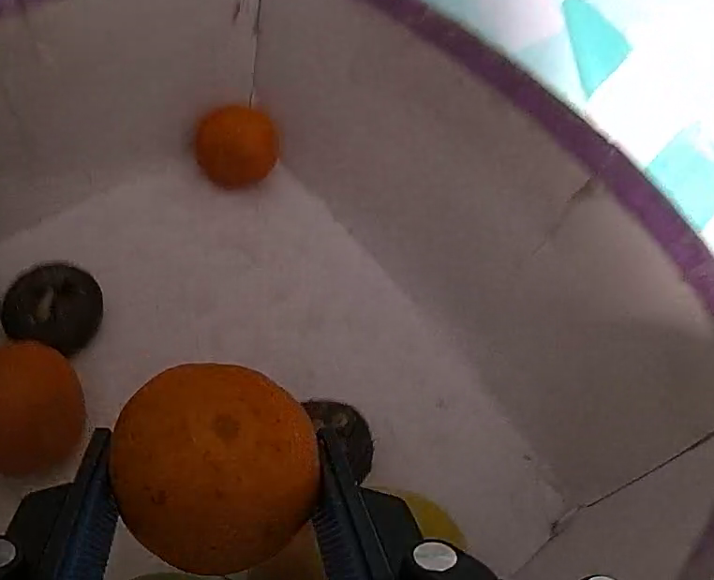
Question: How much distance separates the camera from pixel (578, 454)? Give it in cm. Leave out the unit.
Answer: 20.3

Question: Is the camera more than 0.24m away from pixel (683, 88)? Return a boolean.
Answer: true

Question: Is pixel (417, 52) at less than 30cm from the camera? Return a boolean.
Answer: true

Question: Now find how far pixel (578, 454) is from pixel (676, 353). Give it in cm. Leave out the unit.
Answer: 6.3

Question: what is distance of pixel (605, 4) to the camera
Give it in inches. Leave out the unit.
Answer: 12.9

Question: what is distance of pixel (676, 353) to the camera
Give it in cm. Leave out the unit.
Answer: 15.8

